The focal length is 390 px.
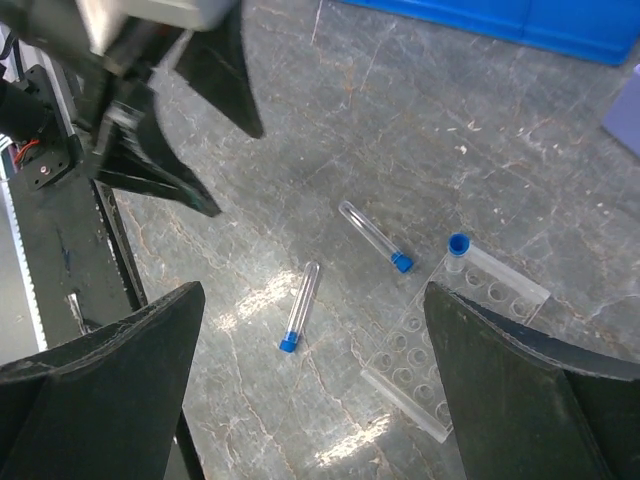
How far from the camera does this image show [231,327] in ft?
1.246

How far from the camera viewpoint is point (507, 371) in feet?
0.282

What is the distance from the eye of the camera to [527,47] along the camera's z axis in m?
0.360

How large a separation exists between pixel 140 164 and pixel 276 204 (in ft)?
0.588

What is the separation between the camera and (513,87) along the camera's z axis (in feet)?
1.166

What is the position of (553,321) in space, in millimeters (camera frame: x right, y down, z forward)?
(183, 63, 301)

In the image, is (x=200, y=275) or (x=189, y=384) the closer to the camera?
(x=189, y=384)

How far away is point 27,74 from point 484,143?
0.623 metres

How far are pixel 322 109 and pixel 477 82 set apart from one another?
152mm

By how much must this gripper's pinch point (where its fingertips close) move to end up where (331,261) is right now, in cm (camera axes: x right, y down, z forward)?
(1.4, -0.2, 21.7)

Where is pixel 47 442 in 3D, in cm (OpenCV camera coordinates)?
(-4.5, 3.3, 6.4)

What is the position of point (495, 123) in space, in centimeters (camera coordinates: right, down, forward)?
(16.1, -10.6, 35.2)

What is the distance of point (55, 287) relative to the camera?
0.453 m

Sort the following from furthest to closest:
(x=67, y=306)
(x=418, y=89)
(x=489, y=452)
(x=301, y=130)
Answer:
(x=67, y=306), (x=301, y=130), (x=418, y=89), (x=489, y=452)

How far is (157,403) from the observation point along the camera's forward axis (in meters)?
0.107

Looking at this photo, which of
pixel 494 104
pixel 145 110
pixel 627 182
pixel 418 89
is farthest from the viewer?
pixel 418 89

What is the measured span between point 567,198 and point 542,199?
0.019 m

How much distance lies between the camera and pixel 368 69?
1.329ft

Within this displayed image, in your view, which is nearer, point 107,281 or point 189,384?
point 189,384

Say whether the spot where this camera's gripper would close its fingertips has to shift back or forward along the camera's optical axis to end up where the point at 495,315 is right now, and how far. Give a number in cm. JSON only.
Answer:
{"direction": "back", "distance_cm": 4.0}

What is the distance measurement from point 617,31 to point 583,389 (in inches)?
14.27

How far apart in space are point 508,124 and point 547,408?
334mm

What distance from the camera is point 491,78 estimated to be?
1.193 ft

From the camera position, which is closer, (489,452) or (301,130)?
(489,452)

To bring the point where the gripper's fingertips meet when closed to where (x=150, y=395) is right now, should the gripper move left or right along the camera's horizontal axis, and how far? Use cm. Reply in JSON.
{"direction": "left", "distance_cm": 4.3}

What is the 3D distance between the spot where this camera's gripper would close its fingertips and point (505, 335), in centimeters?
7.3

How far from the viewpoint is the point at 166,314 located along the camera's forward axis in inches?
4.54
